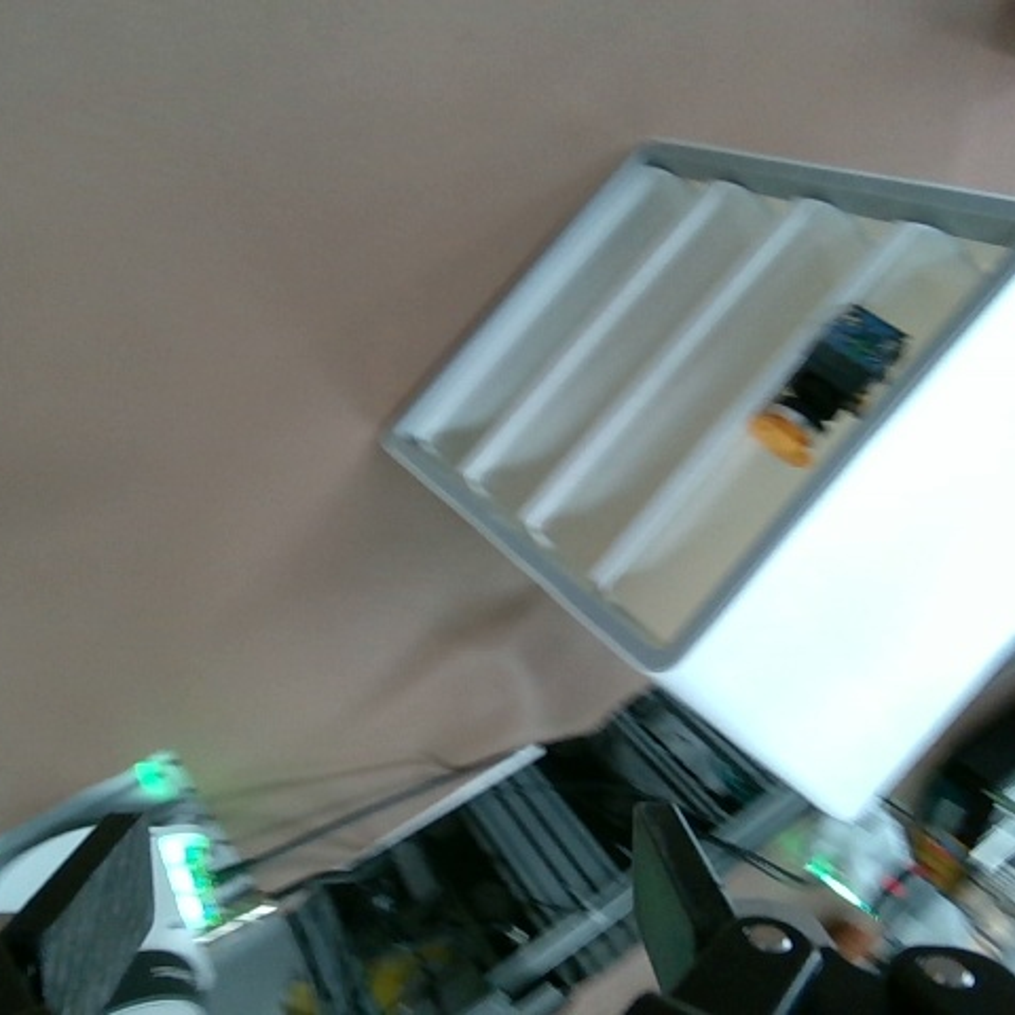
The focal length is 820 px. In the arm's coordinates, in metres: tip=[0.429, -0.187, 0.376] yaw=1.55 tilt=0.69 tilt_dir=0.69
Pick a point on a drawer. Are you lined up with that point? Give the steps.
Drawer: at (705, 379)
Spot straight below the gripper: (91, 298)
Gap right in the picture ≈ 0.304 m
Gap up in the picture ≈ -0.060 m
Picture right, in the arm's axes = (cos(yaw), sin(yaw)) = (cos(1.55), sin(1.55)) = (0.021, 1.000)
Picture up, in the arm's axes = (-sin(yaw), cos(yaw)) = (-1.000, 0.021)
Move = gap right * picture right + gap up * picture up = 0.304 * (0.021, 1.000) + (-0.060) * (-1.000, 0.021) = (0.066, 0.303) m
Target = tip + move = (0.429, -0.187) + (0.066, 0.303) = (0.495, 0.116) m
Length of the move = sqrt(0.066^2 + 0.303^2) = 0.310 m
Lined up (within 0.02 m)? 0.310 >= 0.02, so no
